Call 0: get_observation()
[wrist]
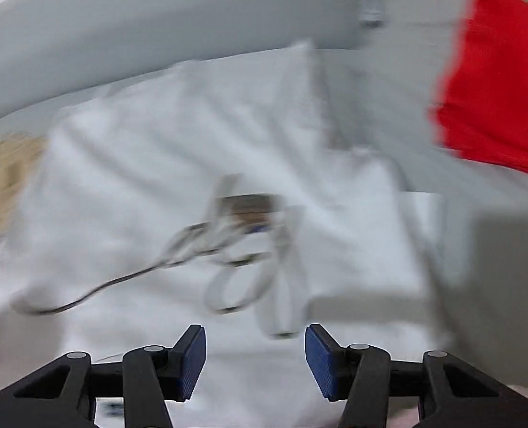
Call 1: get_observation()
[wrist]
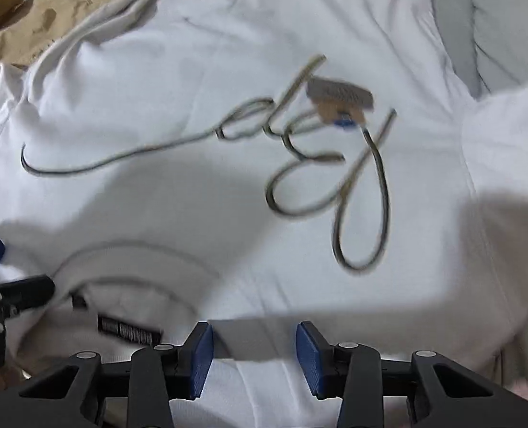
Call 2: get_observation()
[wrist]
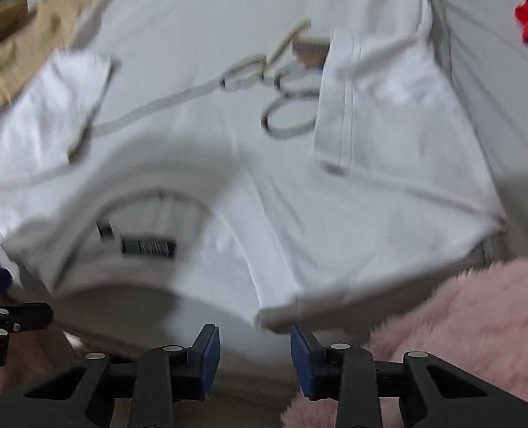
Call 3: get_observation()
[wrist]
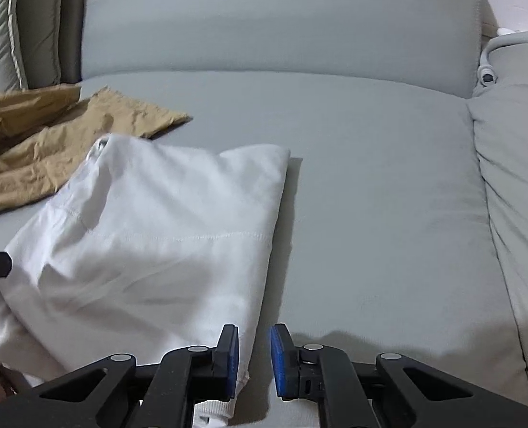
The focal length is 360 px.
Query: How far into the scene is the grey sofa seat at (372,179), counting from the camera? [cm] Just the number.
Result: 35.2
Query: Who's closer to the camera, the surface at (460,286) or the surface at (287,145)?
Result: surface at (460,286)
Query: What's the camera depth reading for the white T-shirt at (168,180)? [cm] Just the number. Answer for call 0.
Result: 39.5
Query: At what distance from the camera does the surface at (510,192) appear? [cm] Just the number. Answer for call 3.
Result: 33.5
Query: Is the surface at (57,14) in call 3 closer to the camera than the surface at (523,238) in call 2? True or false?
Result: False.
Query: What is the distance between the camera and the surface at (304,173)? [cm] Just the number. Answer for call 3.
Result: 36.0
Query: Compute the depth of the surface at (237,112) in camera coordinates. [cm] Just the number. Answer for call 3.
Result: 50.3
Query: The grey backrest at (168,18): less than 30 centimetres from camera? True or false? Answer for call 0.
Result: False.
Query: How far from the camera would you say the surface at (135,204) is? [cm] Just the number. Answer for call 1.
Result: 21.3
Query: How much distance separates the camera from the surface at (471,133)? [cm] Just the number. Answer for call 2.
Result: 22.1
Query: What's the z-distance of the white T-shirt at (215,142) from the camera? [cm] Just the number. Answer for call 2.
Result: 22.9
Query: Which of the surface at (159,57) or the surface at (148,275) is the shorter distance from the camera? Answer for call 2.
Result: surface at (148,275)
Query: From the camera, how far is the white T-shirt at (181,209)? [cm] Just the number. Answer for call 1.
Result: 21.0
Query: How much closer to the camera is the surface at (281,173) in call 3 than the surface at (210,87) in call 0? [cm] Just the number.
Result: 18.0
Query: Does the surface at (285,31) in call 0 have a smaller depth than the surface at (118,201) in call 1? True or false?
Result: False.
